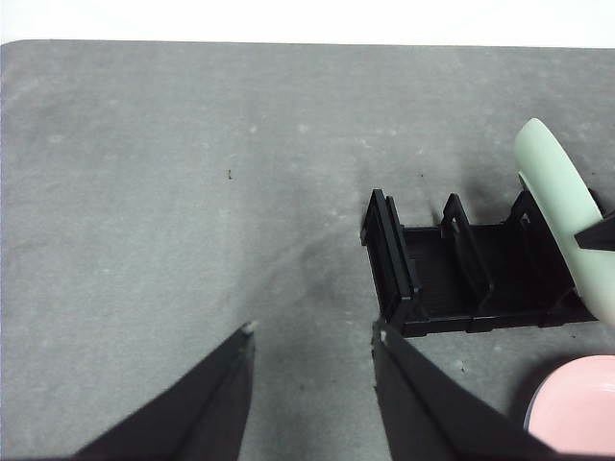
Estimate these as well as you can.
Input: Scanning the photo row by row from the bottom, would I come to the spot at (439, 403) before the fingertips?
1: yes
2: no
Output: 1
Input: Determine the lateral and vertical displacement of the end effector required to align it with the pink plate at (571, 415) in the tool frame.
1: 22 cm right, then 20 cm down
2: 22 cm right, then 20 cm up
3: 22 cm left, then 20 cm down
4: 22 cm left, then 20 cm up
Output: 1
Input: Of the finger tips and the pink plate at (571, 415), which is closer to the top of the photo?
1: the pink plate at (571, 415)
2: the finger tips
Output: 2
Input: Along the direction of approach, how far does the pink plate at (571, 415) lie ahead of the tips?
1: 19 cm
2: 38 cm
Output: 1
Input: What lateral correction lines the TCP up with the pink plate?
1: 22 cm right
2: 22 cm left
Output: 1
